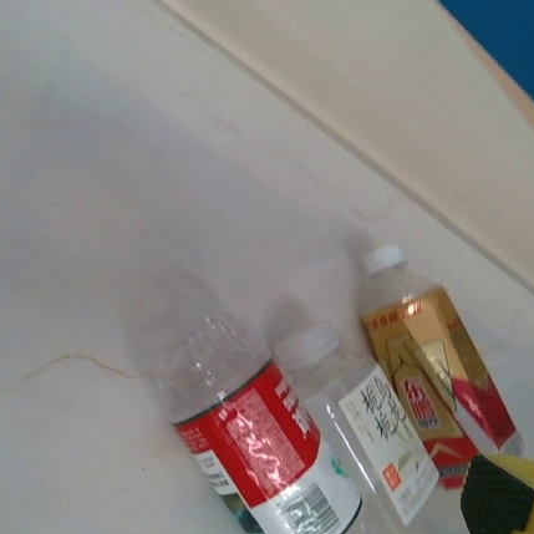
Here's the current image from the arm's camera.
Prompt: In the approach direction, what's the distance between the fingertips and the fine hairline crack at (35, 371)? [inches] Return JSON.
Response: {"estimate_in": 5.2}

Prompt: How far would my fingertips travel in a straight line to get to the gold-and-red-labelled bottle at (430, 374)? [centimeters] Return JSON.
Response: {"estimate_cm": 29.4}

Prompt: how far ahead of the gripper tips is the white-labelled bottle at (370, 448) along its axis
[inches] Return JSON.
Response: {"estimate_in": 5.8}

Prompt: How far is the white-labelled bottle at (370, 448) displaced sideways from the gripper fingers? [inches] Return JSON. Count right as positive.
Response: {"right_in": 3.5}

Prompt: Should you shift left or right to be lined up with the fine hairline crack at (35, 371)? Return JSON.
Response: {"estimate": "left"}

